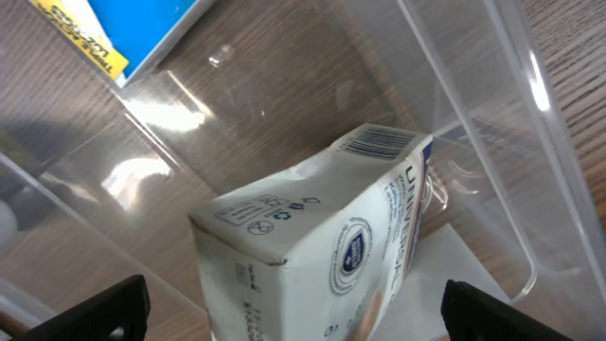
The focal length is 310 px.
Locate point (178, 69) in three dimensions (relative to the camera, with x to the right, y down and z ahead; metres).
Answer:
(-0.059, -0.048, 0.148)

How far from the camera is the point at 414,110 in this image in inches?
6.31

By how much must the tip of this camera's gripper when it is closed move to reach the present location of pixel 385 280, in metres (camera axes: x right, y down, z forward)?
(0.033, 0.008, 0.023)

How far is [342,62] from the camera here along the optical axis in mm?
149

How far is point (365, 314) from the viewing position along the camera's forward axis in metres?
0.106

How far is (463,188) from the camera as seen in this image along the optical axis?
182 mm

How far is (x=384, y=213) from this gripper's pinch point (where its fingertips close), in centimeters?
3.5

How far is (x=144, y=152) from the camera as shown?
167 mm

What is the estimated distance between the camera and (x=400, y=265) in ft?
0.436

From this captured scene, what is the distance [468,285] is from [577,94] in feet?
0.484

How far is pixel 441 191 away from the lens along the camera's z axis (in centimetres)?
18.3

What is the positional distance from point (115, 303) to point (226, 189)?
109 mm

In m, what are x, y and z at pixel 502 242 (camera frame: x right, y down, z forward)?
(0.134, 0.048, 0.201)

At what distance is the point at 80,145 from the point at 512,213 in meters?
0.257

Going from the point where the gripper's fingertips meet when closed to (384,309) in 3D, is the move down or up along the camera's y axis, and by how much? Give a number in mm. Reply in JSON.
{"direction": "down", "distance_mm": 25}

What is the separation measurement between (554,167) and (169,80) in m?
0.218

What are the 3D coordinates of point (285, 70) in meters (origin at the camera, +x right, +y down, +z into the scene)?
(-0.007, -0.048, 0.150)

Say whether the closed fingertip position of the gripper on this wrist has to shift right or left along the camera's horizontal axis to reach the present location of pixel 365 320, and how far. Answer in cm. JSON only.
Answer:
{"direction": "right", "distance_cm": 2.3}

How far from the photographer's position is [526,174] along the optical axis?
0.179m

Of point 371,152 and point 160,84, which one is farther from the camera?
point 160,84

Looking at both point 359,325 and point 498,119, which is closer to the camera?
point 359,325

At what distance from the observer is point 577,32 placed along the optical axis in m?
0.146

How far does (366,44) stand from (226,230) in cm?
11.5

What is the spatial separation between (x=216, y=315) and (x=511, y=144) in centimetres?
17.4

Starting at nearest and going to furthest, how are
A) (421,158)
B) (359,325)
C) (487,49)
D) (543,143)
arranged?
(359,325)
(421,158)
(487,49)
(543,143)

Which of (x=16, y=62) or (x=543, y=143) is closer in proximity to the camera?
(x=16, y=62)

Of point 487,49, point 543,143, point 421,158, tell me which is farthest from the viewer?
point 543,143
